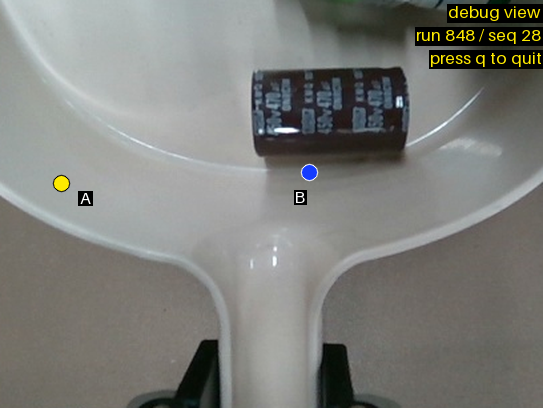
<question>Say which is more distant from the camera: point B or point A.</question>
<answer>Point B.</answer>
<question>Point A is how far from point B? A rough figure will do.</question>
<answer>0.08 m.</answer>
